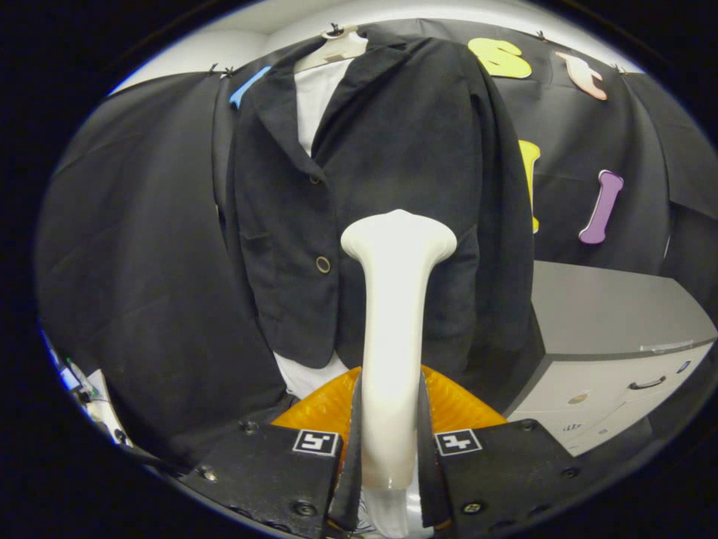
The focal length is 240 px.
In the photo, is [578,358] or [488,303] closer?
[578,358]

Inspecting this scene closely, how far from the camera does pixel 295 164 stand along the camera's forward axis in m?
0.27

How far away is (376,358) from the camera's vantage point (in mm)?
116

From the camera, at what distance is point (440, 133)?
21.1 centimetres

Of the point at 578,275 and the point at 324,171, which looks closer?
the point at 324,171

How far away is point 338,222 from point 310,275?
0.09 meters

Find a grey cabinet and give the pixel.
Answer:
[618,337]

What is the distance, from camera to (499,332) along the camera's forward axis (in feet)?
0.89

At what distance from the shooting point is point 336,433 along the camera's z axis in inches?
2.50

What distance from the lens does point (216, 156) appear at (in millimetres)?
744

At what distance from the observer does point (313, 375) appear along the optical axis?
1.169 feet

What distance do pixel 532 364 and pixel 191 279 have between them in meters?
1.03

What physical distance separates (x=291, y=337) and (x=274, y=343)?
4.9 cm

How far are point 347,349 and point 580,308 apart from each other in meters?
0.35

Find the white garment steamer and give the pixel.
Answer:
(394,314)

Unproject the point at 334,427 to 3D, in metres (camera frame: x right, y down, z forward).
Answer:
(-0.012, 0.069, 0.073)

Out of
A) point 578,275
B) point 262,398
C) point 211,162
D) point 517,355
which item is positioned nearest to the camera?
point 517,355

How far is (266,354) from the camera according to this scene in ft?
3.69

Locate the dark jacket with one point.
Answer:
[387,187]

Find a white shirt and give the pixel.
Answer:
(316,97)

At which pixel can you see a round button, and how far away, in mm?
(322, 264), 297 mm

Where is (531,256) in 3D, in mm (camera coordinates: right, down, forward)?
(197, -19, 226)

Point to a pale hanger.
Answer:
(330, 49)
